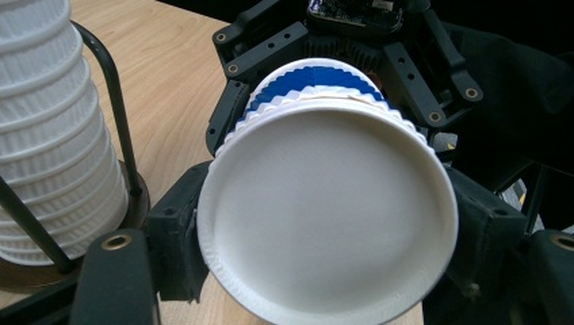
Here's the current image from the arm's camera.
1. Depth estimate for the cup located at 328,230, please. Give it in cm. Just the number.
7.2
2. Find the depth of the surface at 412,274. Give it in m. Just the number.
0.073
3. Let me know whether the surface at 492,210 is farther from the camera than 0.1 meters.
No
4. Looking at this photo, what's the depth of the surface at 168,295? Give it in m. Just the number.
0.072
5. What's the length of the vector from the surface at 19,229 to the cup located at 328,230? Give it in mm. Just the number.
165
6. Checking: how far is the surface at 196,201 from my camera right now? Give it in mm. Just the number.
77
